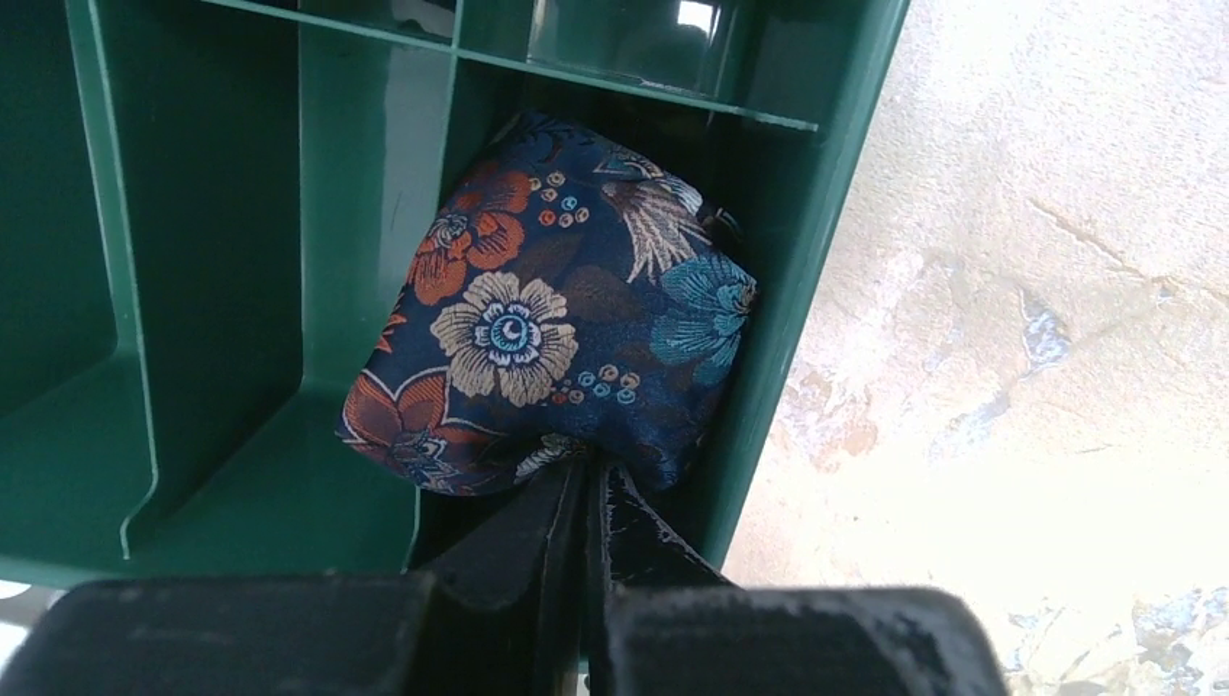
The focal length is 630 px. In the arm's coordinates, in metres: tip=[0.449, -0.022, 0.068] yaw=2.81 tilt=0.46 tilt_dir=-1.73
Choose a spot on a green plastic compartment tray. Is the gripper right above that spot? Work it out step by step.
Green plastic compartment tray: at (241, 138)
Spot straight below the gripper: (613, 362)
Offset right in the image ≈ -0.089 m
Offset up in the image ≈ 0.068 m
Image right, in the arm's axes = (cos(yaw), sin(yaw)) = (cos(2.81), sin(2.81)) = (-0.946, 0.326)
Image up, in the arm's axes = (-sin(yaw), cos(yaw)) = (-0.326, -0.946)
Move = offset right × image right + offset up × image up = -0.089 × (-0.946, 0.326) + 0.068 × (-0.326, -0.946) = (0.062, -0.093) m
New position = tip + move = (0.449, -0.022) + (0.062, -0.093) = (0.511, -0.115) m
Length of the move = √(0.062² + (-0.093)²) = 0.112 m
Lined up (within 0.02 m)? 0.112 ≥ 0.02, so no
